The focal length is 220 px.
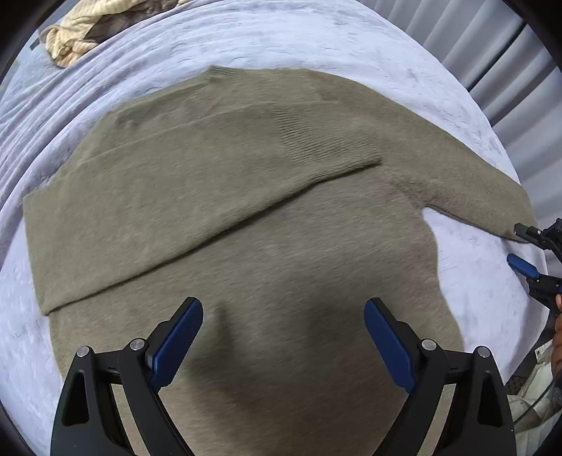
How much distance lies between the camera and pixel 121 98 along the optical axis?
17.1 cm

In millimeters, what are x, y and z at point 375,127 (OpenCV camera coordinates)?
(97, -117, 190)

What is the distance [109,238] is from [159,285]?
71 mm

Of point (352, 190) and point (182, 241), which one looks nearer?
point (182, 241)

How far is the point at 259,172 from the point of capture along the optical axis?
17.1 centimetres

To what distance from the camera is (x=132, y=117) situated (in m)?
0.16

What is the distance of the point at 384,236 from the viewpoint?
0.17 meters

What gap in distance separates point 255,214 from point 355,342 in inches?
4.74

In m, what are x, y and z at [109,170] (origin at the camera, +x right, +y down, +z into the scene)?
(-0.176, -0.070, 0.161)

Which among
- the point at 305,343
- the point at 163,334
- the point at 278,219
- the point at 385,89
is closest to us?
the point at 163,334

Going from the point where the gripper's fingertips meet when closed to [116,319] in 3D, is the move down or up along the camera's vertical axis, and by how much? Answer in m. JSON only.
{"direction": "down", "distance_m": 0.030}

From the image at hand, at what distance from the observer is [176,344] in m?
0.08

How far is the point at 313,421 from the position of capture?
11.7 cm

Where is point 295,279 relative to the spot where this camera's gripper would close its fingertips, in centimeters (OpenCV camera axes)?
(0.9, -0.7, 1.7)

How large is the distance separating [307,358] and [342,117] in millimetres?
218

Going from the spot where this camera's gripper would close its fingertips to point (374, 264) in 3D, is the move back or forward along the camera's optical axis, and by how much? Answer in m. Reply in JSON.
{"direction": "forward", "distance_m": 0.027}

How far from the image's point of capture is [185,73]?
0.19 metres

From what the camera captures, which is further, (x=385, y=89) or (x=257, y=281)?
(x=385, y=89)

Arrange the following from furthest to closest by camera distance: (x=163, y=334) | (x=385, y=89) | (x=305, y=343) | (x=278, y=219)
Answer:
(x=385, y=89) → (x=278, y=219) → (x=305, y=343) → (x=163, y=334)

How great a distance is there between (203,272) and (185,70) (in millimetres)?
247

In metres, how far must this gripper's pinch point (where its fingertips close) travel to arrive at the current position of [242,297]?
0.03

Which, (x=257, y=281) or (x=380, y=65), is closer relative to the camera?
(x=257, y=281)

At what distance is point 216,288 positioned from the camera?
0.466 ft

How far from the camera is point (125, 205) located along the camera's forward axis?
0.509 ft

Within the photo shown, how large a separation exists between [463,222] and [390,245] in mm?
106

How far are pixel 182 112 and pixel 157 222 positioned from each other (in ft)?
0.39

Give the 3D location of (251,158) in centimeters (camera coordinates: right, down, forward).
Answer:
(-2.6, -6.9, 17.3)
